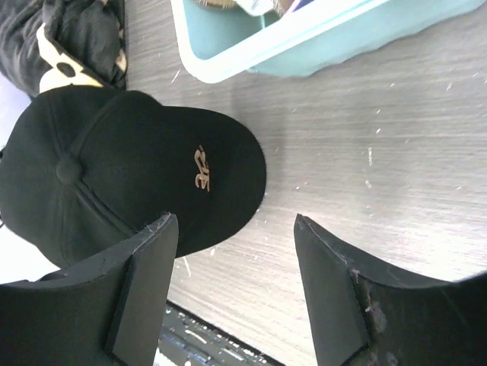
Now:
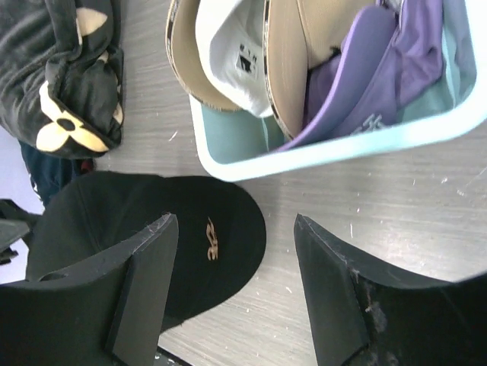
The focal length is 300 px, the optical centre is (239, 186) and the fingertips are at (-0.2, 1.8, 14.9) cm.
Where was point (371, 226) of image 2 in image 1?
[395, 147]
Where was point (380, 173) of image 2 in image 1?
[405, 82]
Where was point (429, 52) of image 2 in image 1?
out of view
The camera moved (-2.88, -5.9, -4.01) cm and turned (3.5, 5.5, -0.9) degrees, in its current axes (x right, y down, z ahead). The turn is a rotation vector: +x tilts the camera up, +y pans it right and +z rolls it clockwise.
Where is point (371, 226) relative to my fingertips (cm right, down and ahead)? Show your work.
Match in image 1: (395, 147)
Lens distortion: small
Without the rotation = (395, 147) rotated by (-3.5, -5.5, 0.9) degrees = (360, 169)
Shift in y = 169 − 226 = -57 px
Pixels from centre = 169 − 186 = -17 px
Depth = (focal length × move down − pixels from centre × move ahead) / shift = (300 × (-5.9) − (-17) × (-4.01)) / (-57) = (-1770 − 68.17) / (-57) = -1838.17 / (-57) = 32.2 cm
Right of the camera ≈ 14.4 cm
Down from the camera ≈ 4.3 cm
From the fingertips = (right, down, depth) − fingertips = (14.4, 4.3, 32.2) − (-0.2, 1.8, 14.9) = (14.6, 2.5, 17.3) cm
Between the fingers? no
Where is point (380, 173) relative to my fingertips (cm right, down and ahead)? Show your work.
Match in image 1: (405, 82)
Lens distortion: small
Without the rotation = (405, 82) rotated by (-3.5, -5.5, 0.9) degrees = (368, 109)
Shift in y = 109 − 173 = -64 px
Pixels from centre = 109 − 186 = -77 px
Depth = (focal length × move down − pixels from centre × move ahead) / shift = (300 × (-5.9) − (-77) × (-4.01)) / (-64) = (-1770 − 308.77) / (-64) = -2078.77 / (-64) = 32.5 cm
Right of the camera = (x − centre x) × depth / focal length = (380 − 239) × 32.5 / 300 = 15.3 cm
Down from the camera = (y − centre y) × depth / focal length = (173 − 186) × 32.5 / 300 = -1.4 cm
From the fingertips = (right, down, depth) − fingertips = (15.3, -1.4, 32.5) − (-0.2, 1.8, 14.9) = (15.5, -3.2, 17.6) cm
Between the fingers? no
